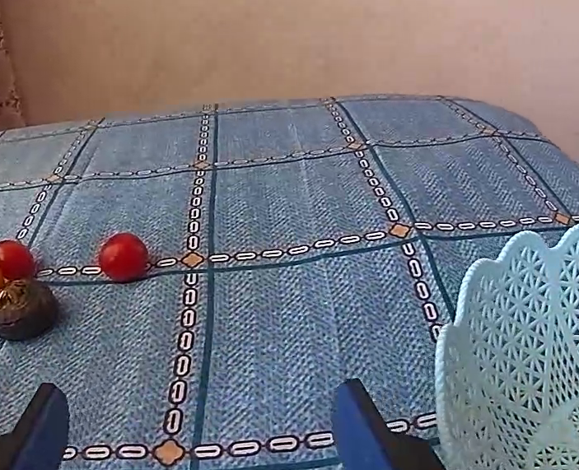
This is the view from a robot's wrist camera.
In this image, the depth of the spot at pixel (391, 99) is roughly 0.523 m.
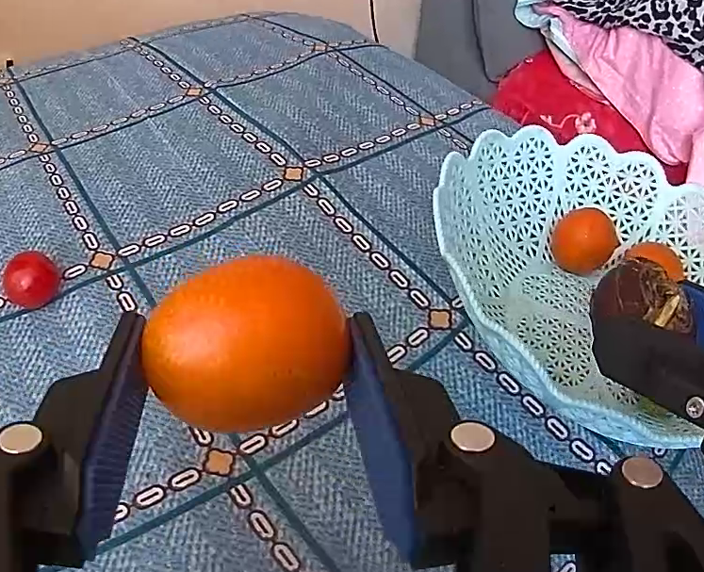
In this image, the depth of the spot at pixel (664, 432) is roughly 0.178 m.
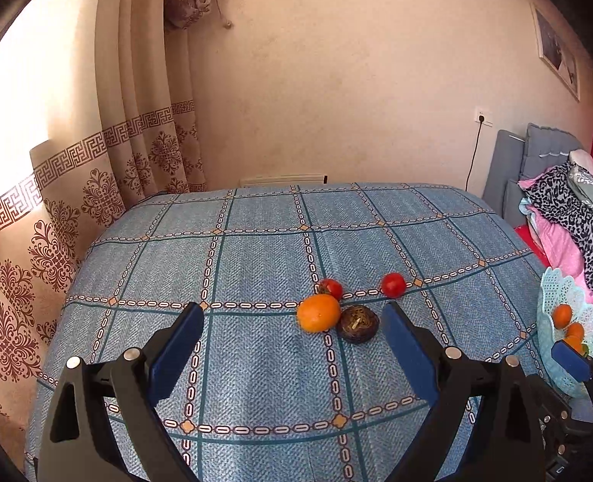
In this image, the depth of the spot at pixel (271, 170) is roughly 1.090 m.
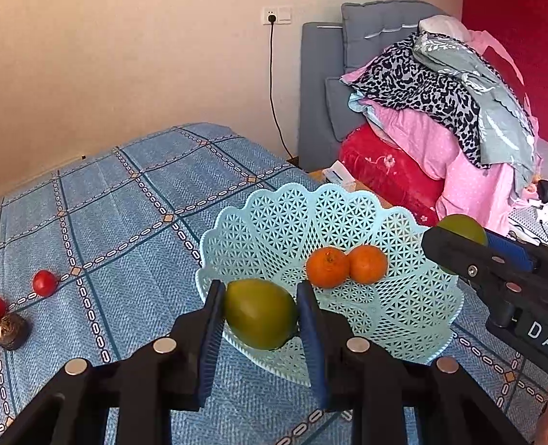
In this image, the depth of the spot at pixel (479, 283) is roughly 0.106 m.
